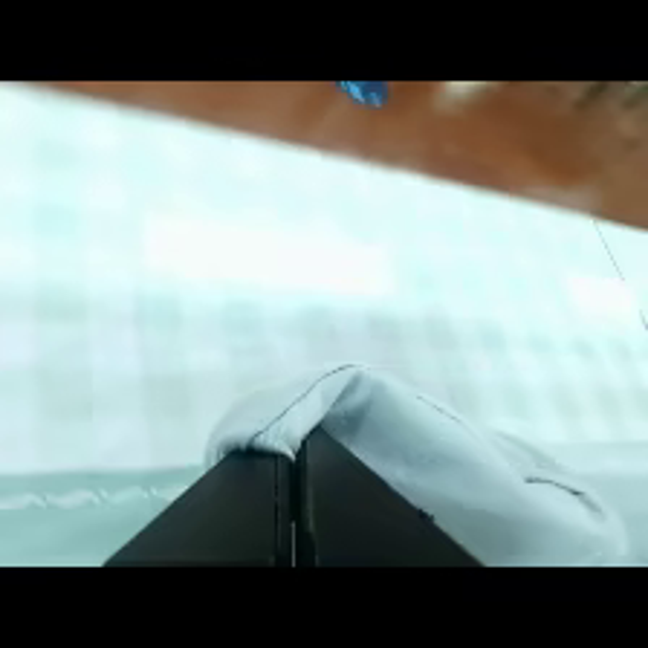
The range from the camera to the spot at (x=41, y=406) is 18.3 inches.
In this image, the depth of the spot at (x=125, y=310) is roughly 21.3 inches.
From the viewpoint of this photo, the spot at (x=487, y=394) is 27.8 inches away.
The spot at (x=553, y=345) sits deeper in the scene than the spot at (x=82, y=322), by 11.5 inches.
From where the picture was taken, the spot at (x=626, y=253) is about 39.9 inches away.
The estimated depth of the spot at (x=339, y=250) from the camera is 27.7 inches.
